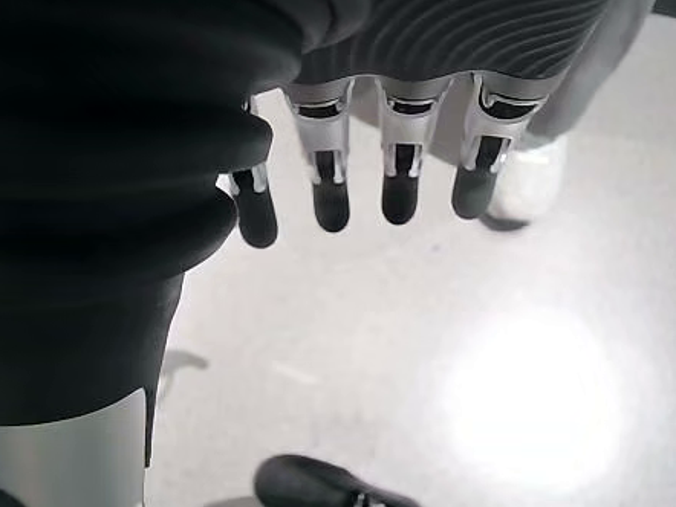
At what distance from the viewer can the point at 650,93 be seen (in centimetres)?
58.4

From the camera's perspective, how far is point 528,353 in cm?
50.8

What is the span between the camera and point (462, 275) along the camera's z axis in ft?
1.760

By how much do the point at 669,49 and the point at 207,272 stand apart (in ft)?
2.115

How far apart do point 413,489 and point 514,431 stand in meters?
0.126

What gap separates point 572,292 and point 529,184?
13.5 cm

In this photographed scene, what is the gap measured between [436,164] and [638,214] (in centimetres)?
24.6

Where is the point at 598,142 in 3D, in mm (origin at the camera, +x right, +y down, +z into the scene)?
(320, -134, 570)

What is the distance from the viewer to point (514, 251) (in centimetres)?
54.0

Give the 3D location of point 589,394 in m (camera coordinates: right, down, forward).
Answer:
(0.278, 0.158, 0.491)

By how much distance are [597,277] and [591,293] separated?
22 mm

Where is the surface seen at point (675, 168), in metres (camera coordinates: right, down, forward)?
(0.409, -0.101, 0.555)

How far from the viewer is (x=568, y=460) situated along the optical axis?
47.5 cm

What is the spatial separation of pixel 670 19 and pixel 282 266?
1.952 ft

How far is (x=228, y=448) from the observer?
1.659ft

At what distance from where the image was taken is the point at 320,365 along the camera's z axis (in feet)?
1.711

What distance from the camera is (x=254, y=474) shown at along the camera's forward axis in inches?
19.53

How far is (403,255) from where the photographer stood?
548 mm
